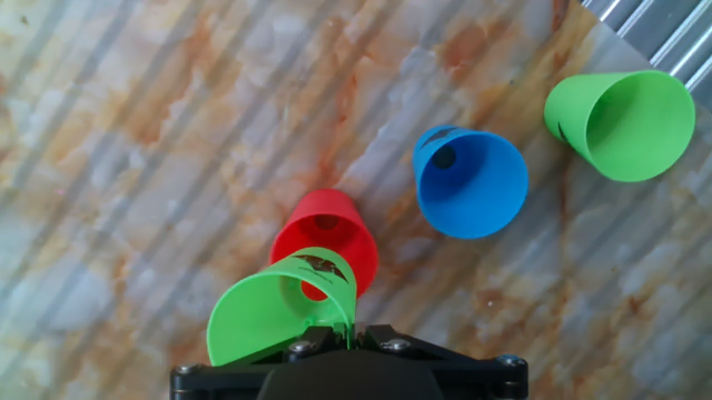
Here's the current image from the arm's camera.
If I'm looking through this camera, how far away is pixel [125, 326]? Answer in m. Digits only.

0.456

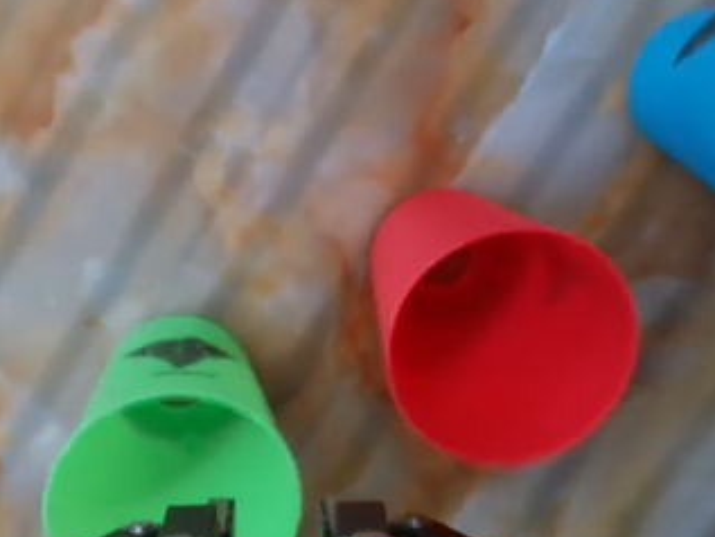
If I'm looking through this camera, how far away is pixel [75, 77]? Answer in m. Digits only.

0.348

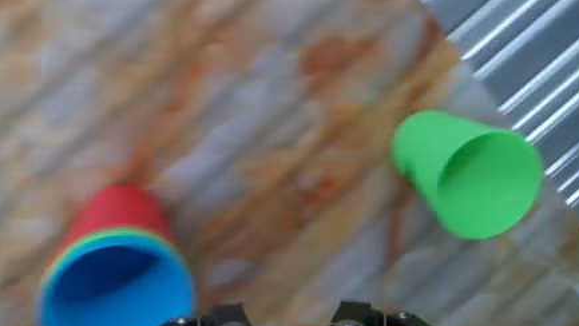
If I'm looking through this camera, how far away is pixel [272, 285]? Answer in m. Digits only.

0.467

